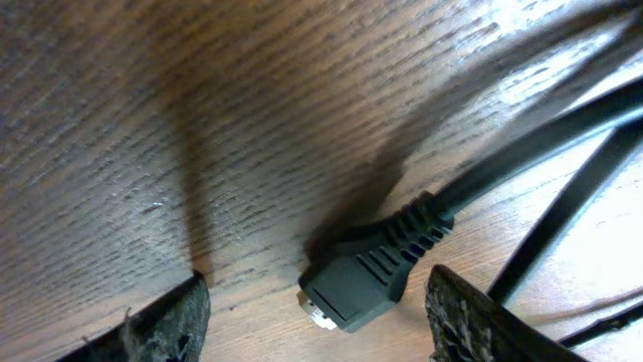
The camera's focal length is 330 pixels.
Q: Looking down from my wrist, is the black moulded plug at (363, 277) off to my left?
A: No
